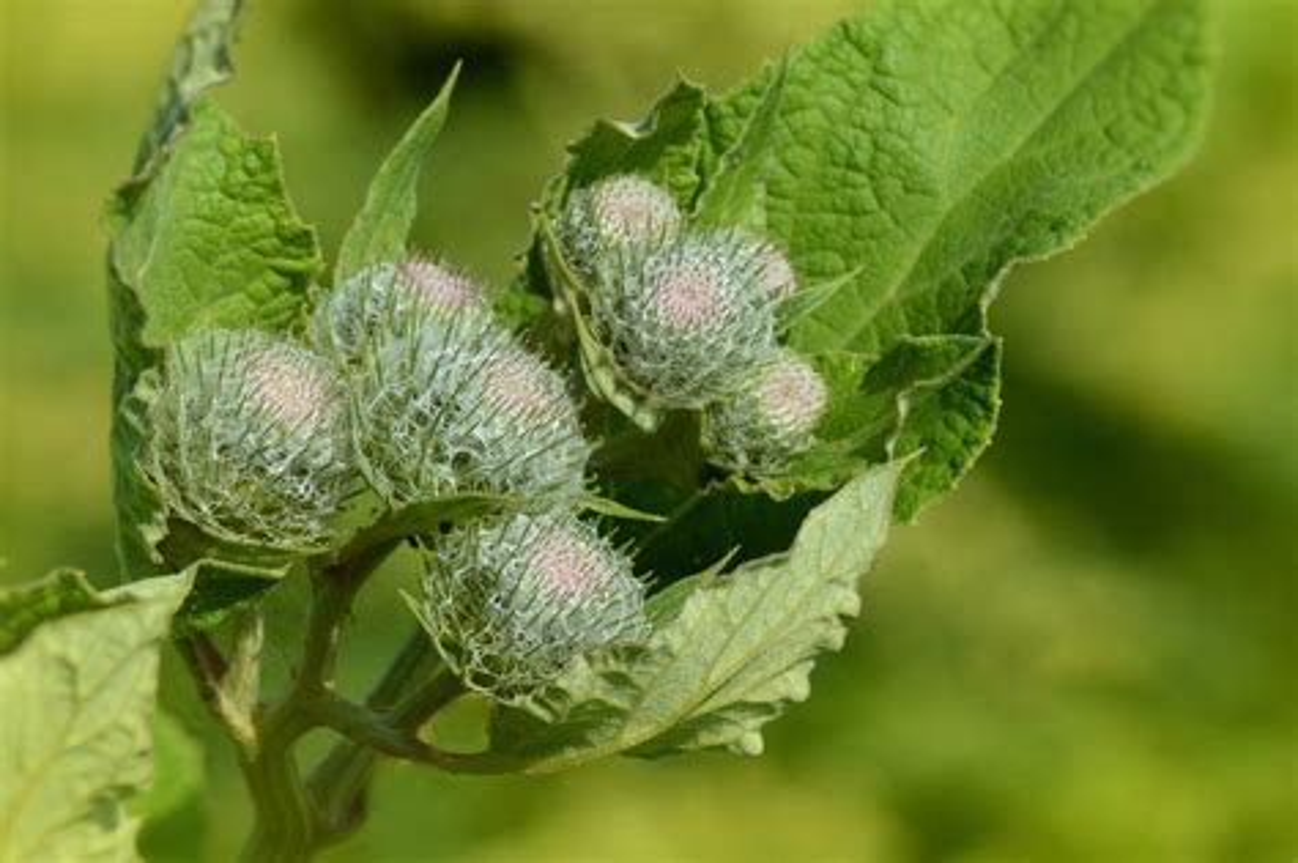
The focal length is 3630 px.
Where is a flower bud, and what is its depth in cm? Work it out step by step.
Location: (464, 417)
Edge pixels: (354, 387), (587, 450)
Size in the image = √((587 - 354)² + (450 - 387)²) = 241 px
Physical size ≈ 2.4 cm
Distance = focal length × physical size / size in the image = 3630 × 2.4 / 241 = 36.1 cm
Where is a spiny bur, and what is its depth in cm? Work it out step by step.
Location: (527, 598)
Edge pixels: (420, 615), (642, 584)
Size in the image = √((642 - 420)² + (615 - 584)²) = 224 px
Physical size ≈ 2.2 cm
Distance = focal length × physical size / size in the image = 3630 × 2.2 / 224 = 35.7 cm
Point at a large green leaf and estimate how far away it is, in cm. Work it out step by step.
Location: (710, 650)
Edge pixels: (529, 771), (891, 508)
Size in the image = √((891 - 529)² + (771 - 508)²) = 447 px
Physical size ≈ 4.3 cm
Distance = focal length × physical size / size in the image = 3630 × 4.3 / 447 = 34.9 cm
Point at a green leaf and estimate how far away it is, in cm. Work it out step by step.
Location: (193, 283)
Edge pixels: (127, 573), (236, 130)
Size in the image = √((236 - 127)² + (573 - 130)²) = 456 px
Physical size ≈ 4.8 cm
Distance = focal length × physical size / size in the image = 3630 × 4.8 / 456 = 38.2 cm
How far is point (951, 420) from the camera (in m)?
0.380
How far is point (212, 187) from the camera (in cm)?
38.0
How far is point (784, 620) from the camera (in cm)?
34.8
